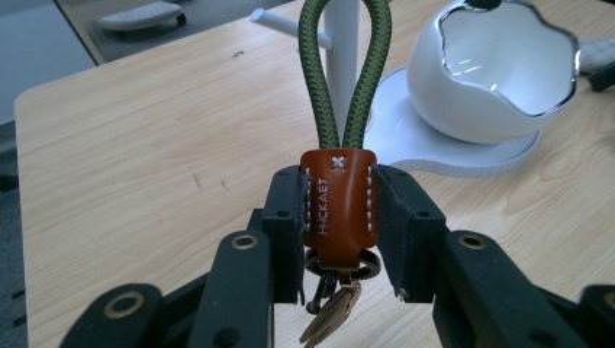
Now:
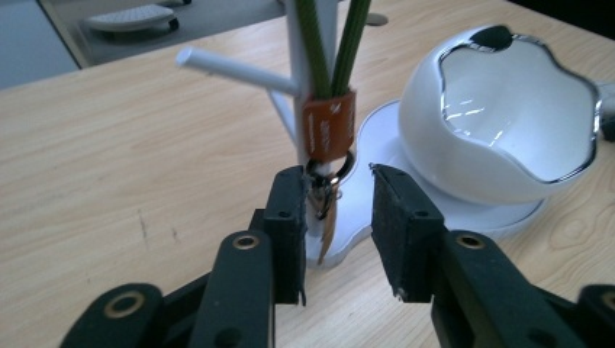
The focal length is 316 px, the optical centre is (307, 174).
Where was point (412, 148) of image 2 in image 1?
[420, 99]
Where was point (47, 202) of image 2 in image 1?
[114, 165]
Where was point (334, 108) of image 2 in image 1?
moved
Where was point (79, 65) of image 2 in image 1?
[96, 63]
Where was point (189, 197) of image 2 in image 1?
[231, 155]
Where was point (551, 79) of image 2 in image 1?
[538, 34]
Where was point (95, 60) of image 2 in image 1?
[109, 57]
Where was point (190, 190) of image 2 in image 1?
[232, 150]
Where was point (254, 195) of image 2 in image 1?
[286, 150]
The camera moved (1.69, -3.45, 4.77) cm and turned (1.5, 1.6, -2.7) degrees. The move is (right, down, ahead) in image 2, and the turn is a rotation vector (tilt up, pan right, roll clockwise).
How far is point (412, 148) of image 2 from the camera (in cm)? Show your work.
Same point in image 1: (420, 99)
Lens distortion: small
With the camera's turn undone = (420, 99) rotated by (-1.5, -1.6, 2.7) degrees = (413, 113)
Shift in y = 113 - 148 = -35 px
Pixels from centre = 113 - 174 = -61 px
Depth = (focal length * move down - pixels from centre * move ahead) / shift = (316 * (-3.45) - (-61) * 4.77) / (-35) = (-1090.2 - (-290.97)) / (-35) = -799.23 / (-35) = 22.8 cm
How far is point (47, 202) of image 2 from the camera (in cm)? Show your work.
Same point in image 1: (114, 165)
Lens distortion: small
With the camera's turn undone = (114, 165) rotated by (-1.5, -1.6, 2.7) degrees = (102, 164)
Shift in x = 102 - 47 = 55 px
Pixels from centre = 102 - 307 = -205 px
Depth = (focal length * move right - pixels from centre * move ahead) / shift = (316 * 1.69 - (-205) * 4.77) / 55 = (534.04 - (-977.85)) / 55 = 1511.89 / 55 = 27.5 cm
